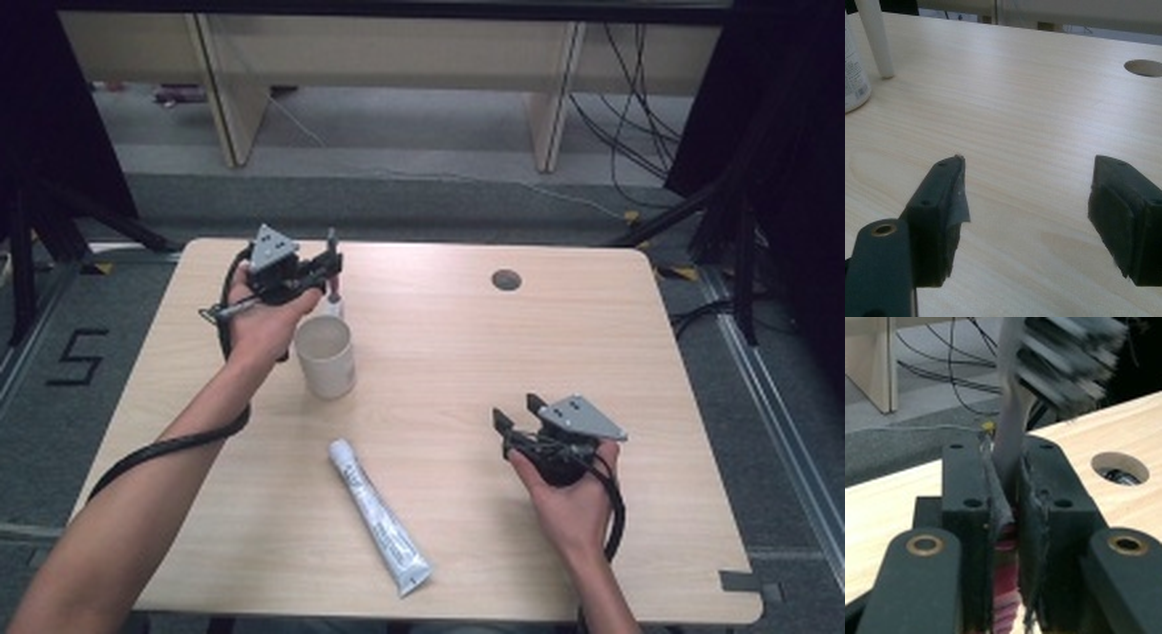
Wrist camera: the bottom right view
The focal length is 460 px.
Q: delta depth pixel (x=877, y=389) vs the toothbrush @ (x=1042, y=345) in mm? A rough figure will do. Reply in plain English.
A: Looks like 1548 millimeters.
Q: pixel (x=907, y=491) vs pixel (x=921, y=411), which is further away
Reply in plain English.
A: Looks like pixel (x=921, y=411).
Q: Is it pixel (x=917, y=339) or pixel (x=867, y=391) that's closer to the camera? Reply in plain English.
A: Pixel (x=867, y=391) is in front.
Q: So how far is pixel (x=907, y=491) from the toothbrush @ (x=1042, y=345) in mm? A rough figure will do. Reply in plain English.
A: Close to 281 millimeters.
